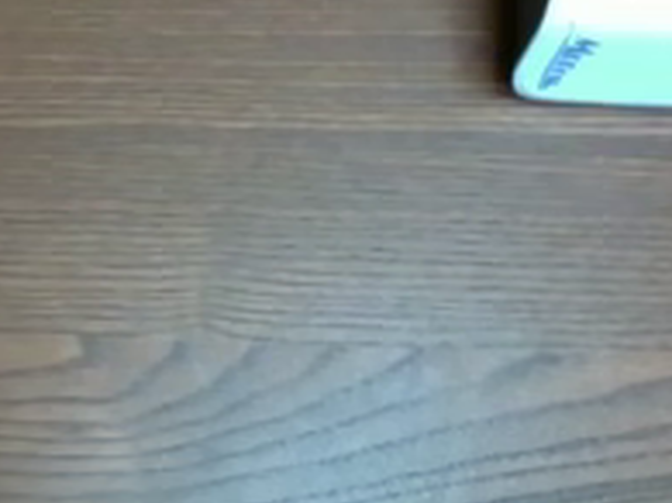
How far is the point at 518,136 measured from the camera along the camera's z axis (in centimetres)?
49.3

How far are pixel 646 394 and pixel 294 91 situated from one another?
7.18 inches

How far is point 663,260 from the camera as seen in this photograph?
49.0 cm

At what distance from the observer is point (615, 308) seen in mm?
480

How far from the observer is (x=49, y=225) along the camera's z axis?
0.439 meters

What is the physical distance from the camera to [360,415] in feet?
1.454

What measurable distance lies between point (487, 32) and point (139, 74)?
0.145 m

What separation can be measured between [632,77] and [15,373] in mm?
265

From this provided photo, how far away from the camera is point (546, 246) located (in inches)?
18.96

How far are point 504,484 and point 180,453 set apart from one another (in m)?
0.124

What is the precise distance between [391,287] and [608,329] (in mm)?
86

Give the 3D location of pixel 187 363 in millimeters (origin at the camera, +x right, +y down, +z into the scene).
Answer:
(-57, 43, 434)

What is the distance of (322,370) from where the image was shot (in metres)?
0.445

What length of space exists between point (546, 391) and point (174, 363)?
14.5 cm

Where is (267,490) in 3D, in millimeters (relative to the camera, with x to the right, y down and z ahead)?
(-26, 91, 426)

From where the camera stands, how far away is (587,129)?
501 millimetres

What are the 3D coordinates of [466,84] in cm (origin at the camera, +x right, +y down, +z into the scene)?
(4.9, -6.7, 49.5)

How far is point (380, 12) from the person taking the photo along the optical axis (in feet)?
1.631
